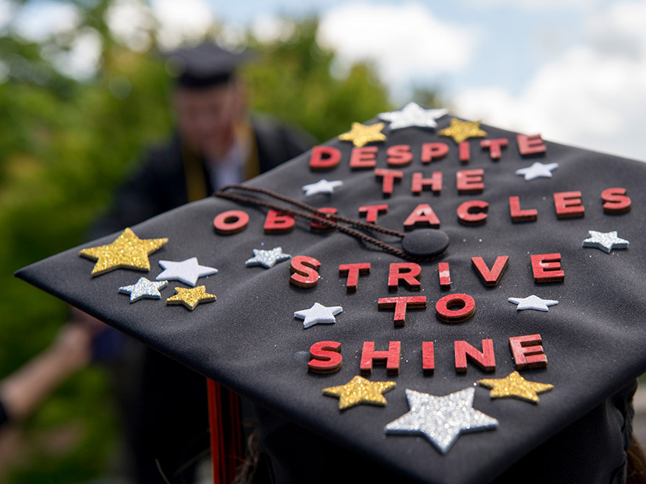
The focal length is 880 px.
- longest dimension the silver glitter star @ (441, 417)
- About 1.6 inches.
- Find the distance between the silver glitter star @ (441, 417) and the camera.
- Roughly 12.2 inches.
